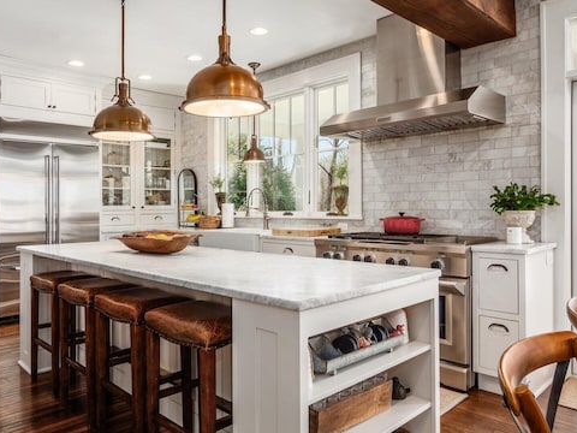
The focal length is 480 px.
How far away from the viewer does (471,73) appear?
12.3ft

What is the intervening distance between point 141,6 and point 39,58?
188 cm

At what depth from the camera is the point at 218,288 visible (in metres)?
1.78

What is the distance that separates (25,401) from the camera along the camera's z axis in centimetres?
283

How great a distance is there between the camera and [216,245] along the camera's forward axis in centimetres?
510

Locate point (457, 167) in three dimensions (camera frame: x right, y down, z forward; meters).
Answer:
(1.31, -0.38, 3.80)

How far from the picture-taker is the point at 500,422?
2.68m

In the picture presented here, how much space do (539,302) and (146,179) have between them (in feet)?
15.7

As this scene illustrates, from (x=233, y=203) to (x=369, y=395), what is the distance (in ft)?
13.4

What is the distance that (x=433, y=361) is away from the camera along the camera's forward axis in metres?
2.18

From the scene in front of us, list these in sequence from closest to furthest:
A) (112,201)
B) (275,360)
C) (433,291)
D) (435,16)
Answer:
(275,360)
(433,291)
(435,16)
(112,201)

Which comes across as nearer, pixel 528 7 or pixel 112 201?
pixel 528 7

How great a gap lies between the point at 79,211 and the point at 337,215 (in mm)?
2853

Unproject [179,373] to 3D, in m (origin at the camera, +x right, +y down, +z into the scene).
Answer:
(-0.54, 0.77, 2.32)

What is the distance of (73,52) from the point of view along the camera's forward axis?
4619 mm

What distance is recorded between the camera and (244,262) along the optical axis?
2.53 meters

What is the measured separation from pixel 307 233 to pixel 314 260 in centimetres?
167

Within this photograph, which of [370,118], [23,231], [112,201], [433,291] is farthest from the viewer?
[112,201]

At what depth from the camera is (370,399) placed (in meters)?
1.99

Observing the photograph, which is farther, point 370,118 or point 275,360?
point 370,118

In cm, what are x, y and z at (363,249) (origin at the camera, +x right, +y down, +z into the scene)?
(56, 25, 359)

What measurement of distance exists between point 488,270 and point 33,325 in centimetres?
301

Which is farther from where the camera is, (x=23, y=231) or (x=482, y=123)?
(x=23, y=231)
